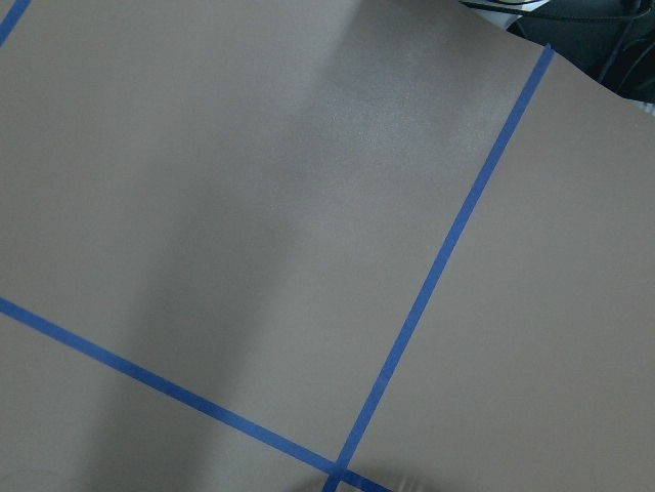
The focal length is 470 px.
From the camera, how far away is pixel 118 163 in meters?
0.375

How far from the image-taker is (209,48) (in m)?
0.388

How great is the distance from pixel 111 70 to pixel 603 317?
0.461 meters

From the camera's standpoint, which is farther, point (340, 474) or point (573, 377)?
point (573, 377)

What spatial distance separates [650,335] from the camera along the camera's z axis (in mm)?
411

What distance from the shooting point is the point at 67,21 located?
1.240ft

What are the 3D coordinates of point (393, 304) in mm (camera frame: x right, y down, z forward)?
(54, 50, 390)

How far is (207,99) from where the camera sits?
38.5 centimetres

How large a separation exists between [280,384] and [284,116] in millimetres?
218

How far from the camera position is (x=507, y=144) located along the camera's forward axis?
409mm

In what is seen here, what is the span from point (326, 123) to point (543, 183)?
0.641ft

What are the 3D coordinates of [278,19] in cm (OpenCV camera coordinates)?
(-4.1, -18.8, 39.6)

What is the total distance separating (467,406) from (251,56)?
34.0 cm

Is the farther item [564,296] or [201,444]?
[564,296]

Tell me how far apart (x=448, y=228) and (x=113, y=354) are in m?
0.288

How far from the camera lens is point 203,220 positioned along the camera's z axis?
0.378 metres

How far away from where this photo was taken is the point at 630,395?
1.330 feet

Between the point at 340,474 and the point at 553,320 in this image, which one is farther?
the point at 553,320

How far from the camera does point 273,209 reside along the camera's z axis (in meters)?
0.385

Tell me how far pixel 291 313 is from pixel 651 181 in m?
0.341

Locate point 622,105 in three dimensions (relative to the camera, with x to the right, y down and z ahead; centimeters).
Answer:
(26.5, -12.5, 42.3)
